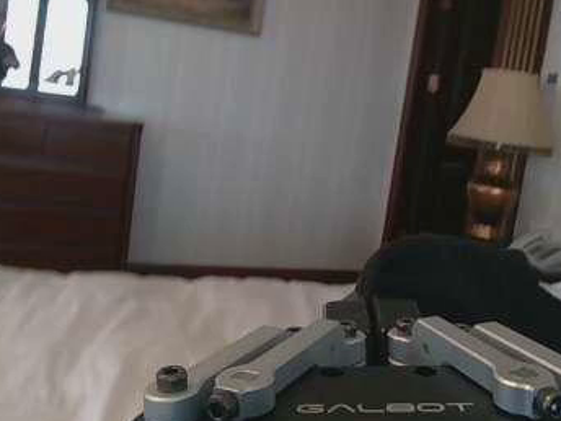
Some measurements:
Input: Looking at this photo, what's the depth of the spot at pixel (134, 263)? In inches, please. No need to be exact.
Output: Along the camera's viewing axis, the spot at pixel (134, 263) is 137 inches out.
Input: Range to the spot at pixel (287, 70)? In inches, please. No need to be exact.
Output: From the viewpoint of this photo, the spot at pixel (287, 70) is 139 inches away.
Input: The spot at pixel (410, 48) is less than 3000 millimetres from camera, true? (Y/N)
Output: N
